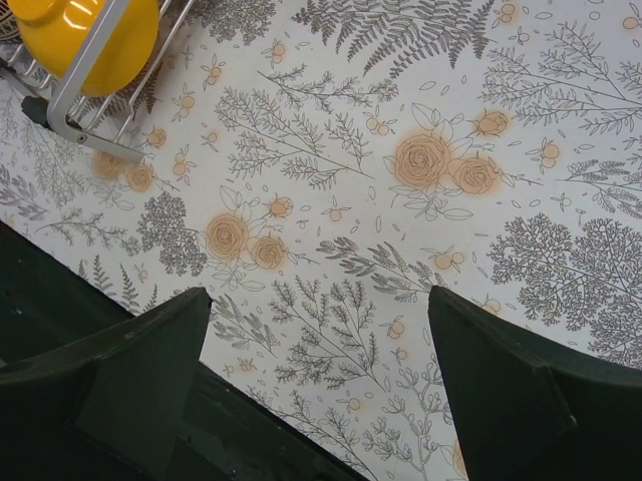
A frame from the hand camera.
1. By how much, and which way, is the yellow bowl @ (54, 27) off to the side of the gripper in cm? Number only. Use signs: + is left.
18.3
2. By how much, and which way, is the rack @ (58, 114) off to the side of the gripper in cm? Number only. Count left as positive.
18.4
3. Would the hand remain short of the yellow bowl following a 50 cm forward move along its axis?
no
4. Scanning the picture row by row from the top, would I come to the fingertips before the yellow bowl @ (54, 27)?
no
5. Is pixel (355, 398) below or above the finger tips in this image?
below
